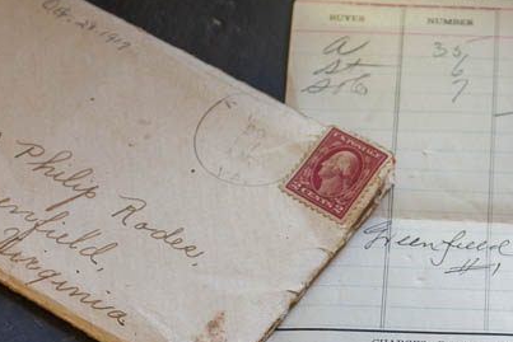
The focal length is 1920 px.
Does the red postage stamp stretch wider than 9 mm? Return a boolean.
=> true
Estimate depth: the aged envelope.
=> Maybe 552 mm.
